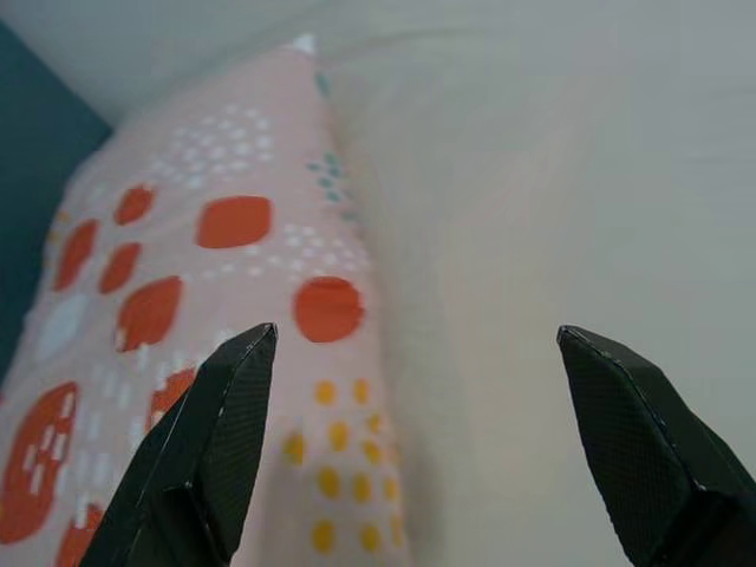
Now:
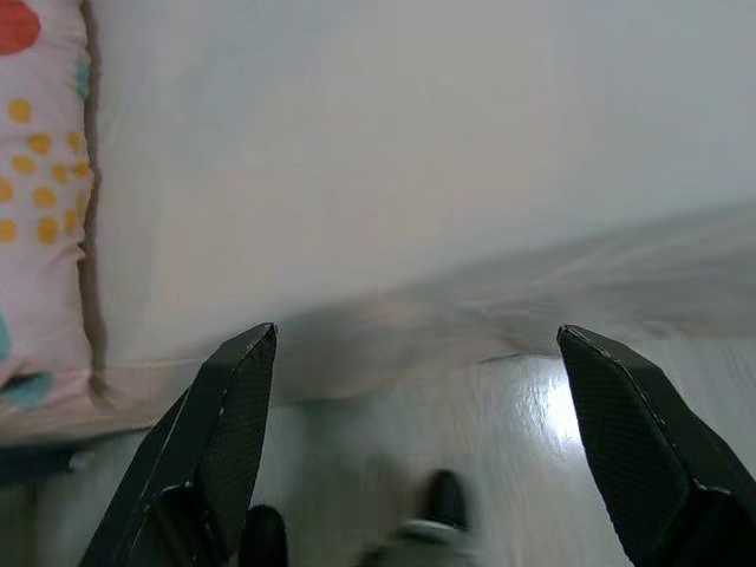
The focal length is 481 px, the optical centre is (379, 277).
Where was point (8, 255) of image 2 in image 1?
out of view
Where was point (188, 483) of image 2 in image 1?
on the gripper
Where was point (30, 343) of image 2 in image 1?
out of view
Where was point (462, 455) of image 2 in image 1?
out of view
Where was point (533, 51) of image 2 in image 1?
out of view
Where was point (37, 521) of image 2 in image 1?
out of view
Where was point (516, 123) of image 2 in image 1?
out of view
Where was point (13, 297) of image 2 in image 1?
out of view
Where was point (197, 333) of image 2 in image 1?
out of view
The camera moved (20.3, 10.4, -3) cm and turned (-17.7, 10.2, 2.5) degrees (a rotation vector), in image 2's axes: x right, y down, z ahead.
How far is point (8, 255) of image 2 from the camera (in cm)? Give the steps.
Match in image 1: out of view, so can't triangulate
Depth ≈ 29.8 cm
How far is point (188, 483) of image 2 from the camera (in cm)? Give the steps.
Match in image 1: it moves with the camera, so can't triangulate
Depth ≈ 6.7 cm
